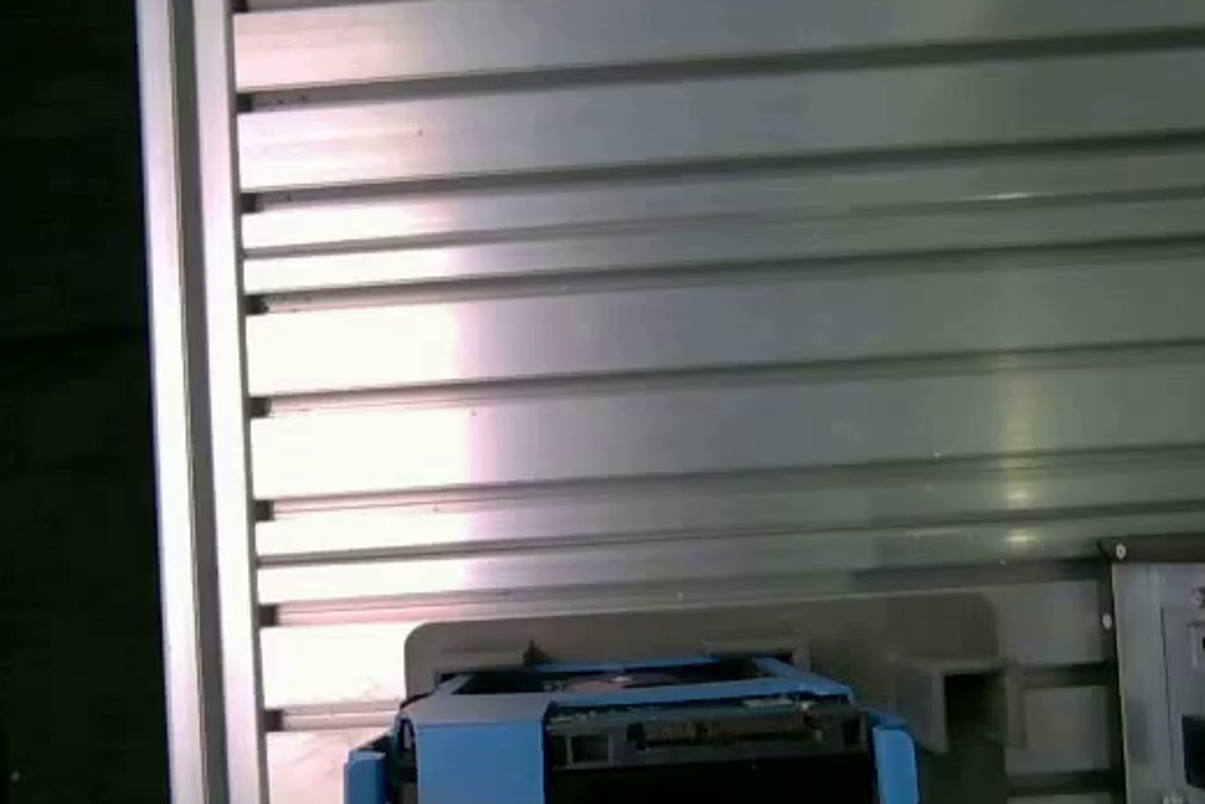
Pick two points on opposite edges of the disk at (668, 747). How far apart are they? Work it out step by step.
Physical span ≈ 11.4 cm
Endpoints: (350, 754), (914, 742)
Span in pixels = √((914 − 350)² + (754 − 742)²) = 564 px
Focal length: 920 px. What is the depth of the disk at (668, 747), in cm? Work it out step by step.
Depth = focal length × physical span ÷ span in pixels = 920 × 11.4 ÷ 564 = 18.6 cm
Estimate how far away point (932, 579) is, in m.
0.342
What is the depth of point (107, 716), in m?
1.127
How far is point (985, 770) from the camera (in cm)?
33.5
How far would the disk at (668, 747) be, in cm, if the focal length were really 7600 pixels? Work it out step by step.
Depth = focal length × physical span ÷ span in pixels = 7600 × 11.4 ÷ 564 = 153.6 cm
